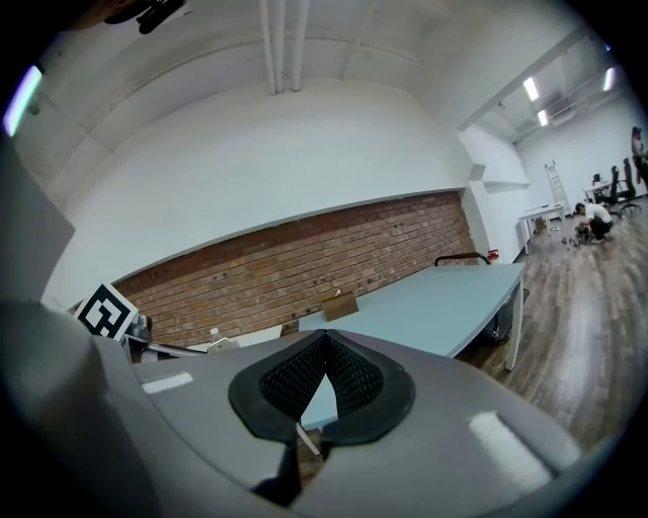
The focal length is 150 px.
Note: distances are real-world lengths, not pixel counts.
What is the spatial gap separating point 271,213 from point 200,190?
56.3 centimetres

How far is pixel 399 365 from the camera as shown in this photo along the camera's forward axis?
0.060 metres

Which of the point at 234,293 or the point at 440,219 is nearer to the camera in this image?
the point at 234,293

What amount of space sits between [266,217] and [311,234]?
0.332 meters

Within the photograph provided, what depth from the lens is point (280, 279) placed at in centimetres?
100.6

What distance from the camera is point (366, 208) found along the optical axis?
117.5cm

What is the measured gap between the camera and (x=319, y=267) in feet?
3.487

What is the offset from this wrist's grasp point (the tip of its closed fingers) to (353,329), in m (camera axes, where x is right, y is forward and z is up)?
(0.127, 0.521, -0.279)

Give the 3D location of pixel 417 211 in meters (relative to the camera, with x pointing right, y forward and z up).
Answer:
(0.853, 1.276, 0.402)

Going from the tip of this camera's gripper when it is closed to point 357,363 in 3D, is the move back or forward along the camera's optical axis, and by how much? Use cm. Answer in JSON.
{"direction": "back", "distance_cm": 3.4}

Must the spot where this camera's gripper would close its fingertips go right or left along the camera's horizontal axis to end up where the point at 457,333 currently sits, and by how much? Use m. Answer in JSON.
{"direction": "right", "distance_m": 0.403}

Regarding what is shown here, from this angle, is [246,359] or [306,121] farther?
[306,121]

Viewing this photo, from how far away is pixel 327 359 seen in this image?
0.098 metres

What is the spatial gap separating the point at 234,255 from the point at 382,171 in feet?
4.209

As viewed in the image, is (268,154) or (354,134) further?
(354,134)

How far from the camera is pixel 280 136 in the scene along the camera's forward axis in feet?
3.154

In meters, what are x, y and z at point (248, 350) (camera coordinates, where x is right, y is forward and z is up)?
(-0.047, 0.077, -0.058)

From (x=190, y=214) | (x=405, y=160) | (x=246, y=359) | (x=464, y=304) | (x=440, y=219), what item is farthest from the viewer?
(x=440, y=219)

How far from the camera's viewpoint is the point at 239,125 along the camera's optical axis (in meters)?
0.907

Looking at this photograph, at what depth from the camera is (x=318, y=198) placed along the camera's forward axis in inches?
38.14

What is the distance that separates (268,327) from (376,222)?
44.58 inches

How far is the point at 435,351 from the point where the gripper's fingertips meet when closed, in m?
0.432

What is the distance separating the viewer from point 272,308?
973 mm

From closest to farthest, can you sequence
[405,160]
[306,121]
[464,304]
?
[464,304] < [306,121] < [405,160]

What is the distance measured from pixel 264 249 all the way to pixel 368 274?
77.5cm

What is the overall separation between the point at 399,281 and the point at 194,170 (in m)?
1.772

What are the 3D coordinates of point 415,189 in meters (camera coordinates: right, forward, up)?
(0.758, 1.132, 0.556)
